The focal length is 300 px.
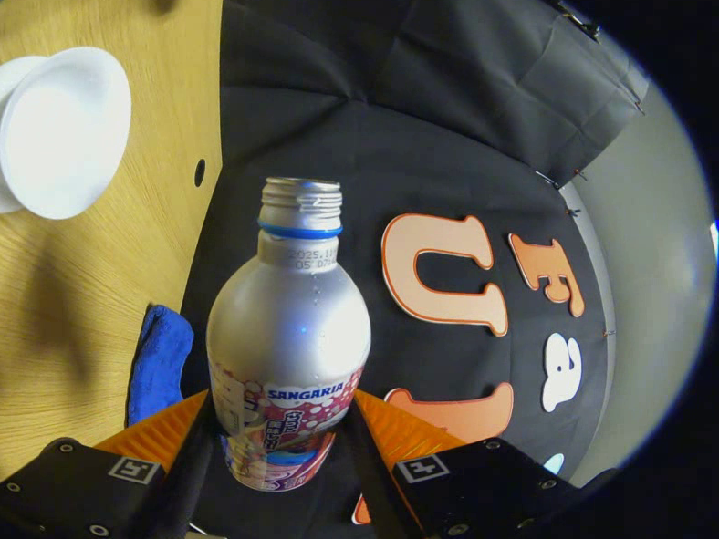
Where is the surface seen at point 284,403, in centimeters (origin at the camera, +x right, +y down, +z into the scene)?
(-2.2, 5.0, 8.4)

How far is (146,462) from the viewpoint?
5.1 centimetres

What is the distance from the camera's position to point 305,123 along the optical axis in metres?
0.654

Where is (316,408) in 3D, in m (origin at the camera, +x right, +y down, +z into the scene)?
(-0.012, 0.054, 0.090)

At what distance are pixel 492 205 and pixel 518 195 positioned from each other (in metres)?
0.194

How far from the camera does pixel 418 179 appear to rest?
71.7 centimetres

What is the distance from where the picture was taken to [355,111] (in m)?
0.694

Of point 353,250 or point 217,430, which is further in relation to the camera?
point 353,250

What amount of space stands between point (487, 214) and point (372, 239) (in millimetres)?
393

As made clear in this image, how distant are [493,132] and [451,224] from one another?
1.675 ft

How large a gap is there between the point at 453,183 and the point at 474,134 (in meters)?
0.298

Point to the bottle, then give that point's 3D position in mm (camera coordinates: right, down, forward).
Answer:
[287,338], at (-20, 23, 80)

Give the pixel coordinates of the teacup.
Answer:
(63, 133)

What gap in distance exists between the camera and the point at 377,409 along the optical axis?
114mm

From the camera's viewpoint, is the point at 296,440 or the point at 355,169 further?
the point at 355,169

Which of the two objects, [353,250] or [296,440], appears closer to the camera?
[296,440]

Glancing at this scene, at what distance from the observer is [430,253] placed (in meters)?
0.626

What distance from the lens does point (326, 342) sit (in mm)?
85

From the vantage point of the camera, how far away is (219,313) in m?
0.084
